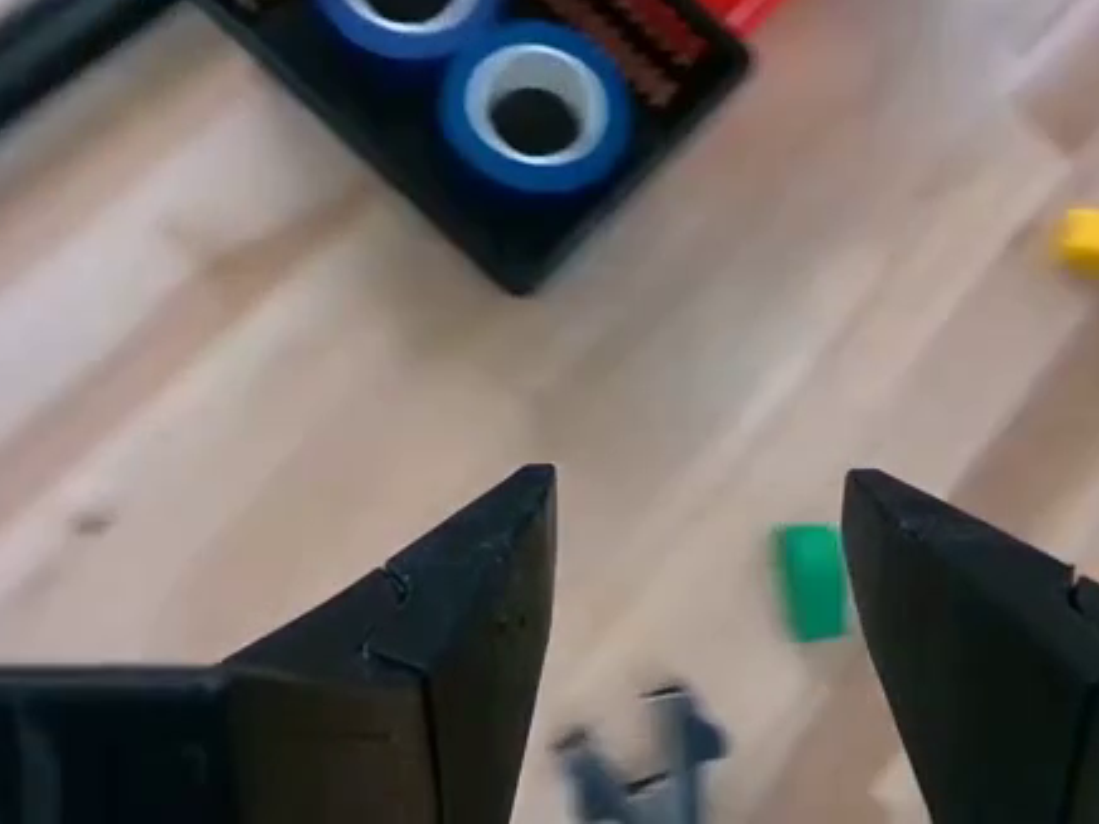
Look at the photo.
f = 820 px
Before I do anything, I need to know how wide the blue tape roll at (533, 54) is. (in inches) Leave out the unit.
2.5

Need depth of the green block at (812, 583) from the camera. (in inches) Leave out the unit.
10.8

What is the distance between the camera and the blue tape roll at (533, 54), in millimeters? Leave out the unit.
276

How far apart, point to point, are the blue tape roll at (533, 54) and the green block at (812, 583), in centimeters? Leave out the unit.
20.2

